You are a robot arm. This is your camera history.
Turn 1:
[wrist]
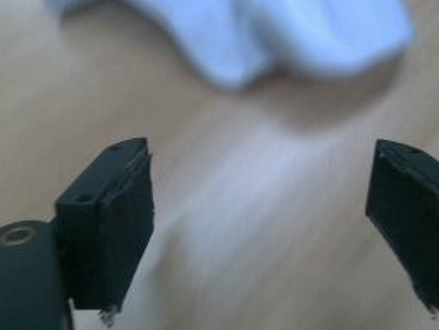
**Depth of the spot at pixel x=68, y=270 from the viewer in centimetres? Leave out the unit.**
7.7

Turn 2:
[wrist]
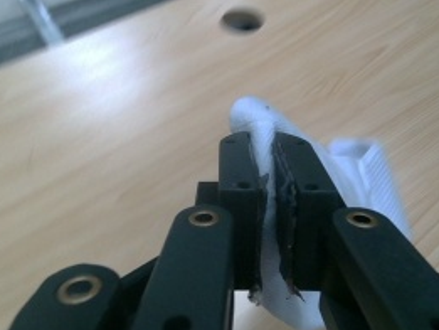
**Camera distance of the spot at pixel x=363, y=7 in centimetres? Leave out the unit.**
43.9

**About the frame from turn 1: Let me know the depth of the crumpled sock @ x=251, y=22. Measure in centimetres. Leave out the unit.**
15.3

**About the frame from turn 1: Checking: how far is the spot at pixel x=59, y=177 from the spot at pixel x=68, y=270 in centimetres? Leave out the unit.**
7.4

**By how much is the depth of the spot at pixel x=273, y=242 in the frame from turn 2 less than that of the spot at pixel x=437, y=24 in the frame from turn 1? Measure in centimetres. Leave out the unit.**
7.5

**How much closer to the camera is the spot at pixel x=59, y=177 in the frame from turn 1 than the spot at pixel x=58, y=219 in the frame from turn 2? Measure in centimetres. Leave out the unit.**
13.3

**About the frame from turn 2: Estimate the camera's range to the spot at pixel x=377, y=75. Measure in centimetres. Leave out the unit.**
36.6

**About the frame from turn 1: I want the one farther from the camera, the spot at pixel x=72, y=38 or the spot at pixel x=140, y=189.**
spot at pixel x=72, y=38

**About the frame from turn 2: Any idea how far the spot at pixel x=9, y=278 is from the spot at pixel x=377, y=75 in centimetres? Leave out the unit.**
36.6

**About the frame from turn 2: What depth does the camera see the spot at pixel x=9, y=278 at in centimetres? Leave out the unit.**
25.0

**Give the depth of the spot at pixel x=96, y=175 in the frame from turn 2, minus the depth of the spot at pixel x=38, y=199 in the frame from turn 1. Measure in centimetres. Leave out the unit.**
15.9

